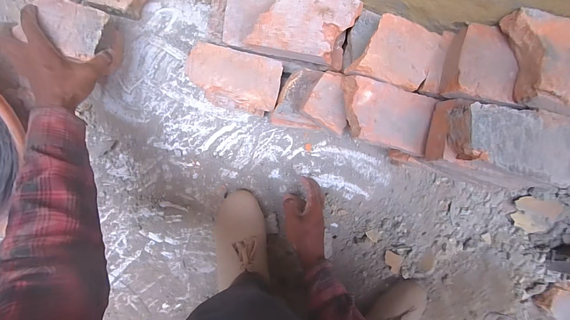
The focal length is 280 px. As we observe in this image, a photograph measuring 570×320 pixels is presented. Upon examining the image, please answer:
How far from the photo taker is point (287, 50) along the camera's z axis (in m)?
0.406

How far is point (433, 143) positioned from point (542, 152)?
0.119 m

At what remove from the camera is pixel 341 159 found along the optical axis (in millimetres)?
593

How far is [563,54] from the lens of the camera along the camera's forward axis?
30.7 centimetres

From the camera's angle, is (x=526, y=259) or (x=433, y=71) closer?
(x=433, y=71)

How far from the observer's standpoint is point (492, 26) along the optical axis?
1.170 ft

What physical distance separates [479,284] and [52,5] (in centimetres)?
103.0

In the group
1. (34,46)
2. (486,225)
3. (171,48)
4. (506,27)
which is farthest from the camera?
(486,225)

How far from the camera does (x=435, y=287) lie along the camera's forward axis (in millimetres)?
652

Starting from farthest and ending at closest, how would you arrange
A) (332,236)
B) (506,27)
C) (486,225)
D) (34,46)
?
(486,225) > (332,236) > (34,46) > (506,27)

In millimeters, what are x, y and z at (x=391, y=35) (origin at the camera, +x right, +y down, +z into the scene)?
(149, -174, 387)

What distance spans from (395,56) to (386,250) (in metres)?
0.406

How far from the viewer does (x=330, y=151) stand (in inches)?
23.14

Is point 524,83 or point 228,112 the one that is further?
point 228,112

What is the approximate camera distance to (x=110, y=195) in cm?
54.9

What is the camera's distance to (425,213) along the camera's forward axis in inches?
23.78

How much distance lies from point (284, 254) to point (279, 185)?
5.59 inches

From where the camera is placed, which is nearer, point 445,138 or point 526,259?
point 445,138

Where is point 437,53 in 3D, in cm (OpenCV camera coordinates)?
(22.0, -15.5, 40.0)

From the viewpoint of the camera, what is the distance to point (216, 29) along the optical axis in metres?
0.475

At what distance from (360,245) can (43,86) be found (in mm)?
612

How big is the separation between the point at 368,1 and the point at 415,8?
6.8cm

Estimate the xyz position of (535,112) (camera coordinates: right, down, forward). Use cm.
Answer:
(30.6, -5.8, 33.8)
